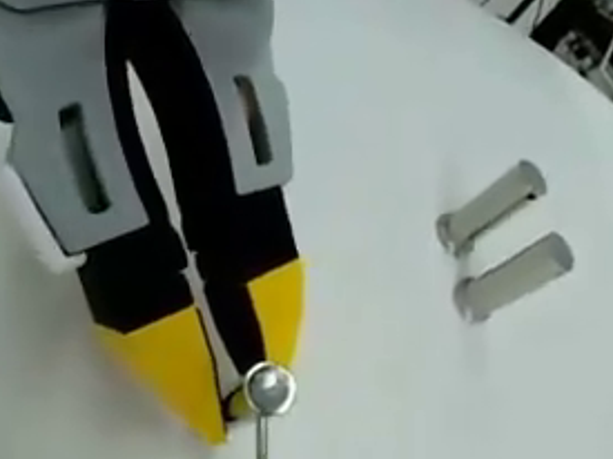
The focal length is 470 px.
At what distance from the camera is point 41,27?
0.087m

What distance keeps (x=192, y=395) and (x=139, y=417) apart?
0.050m

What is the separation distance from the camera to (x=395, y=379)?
0.198m

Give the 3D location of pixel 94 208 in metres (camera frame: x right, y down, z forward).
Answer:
(-0.048, -0.006, 0.100)

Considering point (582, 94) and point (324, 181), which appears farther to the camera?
point (582, 94)

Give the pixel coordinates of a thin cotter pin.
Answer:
(261, 455)

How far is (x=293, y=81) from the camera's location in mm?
266

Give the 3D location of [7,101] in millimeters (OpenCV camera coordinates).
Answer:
(-62, -30, 84)

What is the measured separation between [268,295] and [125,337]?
0.042m

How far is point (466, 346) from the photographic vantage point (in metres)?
0.225

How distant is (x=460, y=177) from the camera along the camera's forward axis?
11.32 inches

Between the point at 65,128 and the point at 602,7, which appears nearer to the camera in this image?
the point at 65,128

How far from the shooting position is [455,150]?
0.985 feet

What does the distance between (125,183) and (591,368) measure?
11.82 inches

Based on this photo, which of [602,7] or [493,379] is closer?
[493,379]

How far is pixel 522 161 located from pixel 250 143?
14.3 cm

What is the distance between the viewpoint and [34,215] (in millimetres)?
90

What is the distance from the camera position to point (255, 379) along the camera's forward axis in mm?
108
